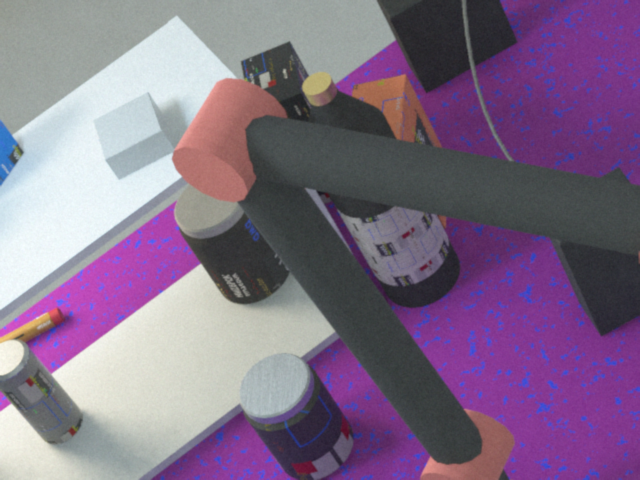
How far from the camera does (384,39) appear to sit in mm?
3684

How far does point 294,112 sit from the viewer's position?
2.038 m

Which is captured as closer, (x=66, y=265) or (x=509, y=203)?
(x=509, y=203)

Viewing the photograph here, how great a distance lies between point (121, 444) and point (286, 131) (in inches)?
29.22

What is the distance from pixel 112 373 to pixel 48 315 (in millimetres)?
136

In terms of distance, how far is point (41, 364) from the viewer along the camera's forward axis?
78.41 inches

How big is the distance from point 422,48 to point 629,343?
0.474m

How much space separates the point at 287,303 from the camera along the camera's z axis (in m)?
2.054

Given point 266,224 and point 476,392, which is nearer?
point 266,224

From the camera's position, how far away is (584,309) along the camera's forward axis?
1894mm

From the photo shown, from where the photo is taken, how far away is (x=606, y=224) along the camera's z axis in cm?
128.1

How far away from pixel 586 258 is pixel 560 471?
0.207m

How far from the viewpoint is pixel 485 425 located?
166.4 centimetres

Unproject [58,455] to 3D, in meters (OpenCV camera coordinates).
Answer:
(-0.287, 0.236, 2.040)

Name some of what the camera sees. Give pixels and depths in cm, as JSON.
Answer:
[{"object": "box", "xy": [133, 136], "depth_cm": 179.6}, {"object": "can", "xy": [37, 394], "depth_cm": 198.5}]

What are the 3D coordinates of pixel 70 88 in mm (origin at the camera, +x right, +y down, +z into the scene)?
(-531, -322, 3962)

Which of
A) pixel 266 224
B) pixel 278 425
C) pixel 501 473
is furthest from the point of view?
pixel 278 425

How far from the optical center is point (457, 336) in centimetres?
195.0
